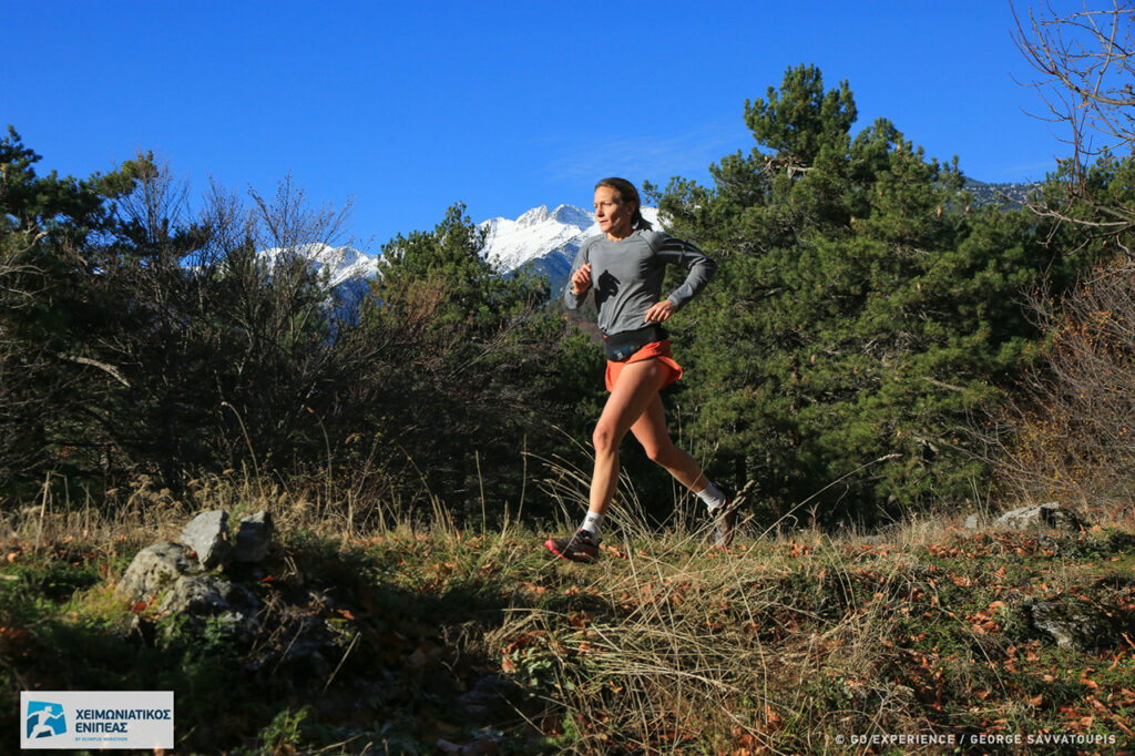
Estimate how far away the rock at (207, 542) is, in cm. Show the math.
Opposite edges: (205, 511), (205, 568)
True size ≈ 20.3 cm
Apparent size = 568 − 511 = 57 px
Focal length ≈ 850 px
Distance from the camera = focal length × true size ÷ apparent size = 850 × 20.3 ÷ 57 = 302.7 cm
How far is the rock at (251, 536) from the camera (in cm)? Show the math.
Opposite edges: (259, 511), (249, 562)
True size ≈ 19.2 cm
Apparent size = √((259 − 249)² + (562 − 511)²) = 52 px
Distance from the camera = focal length × true size ÷ apparent size = 850 × 19.2 ÷ 52 = 313.8 cm
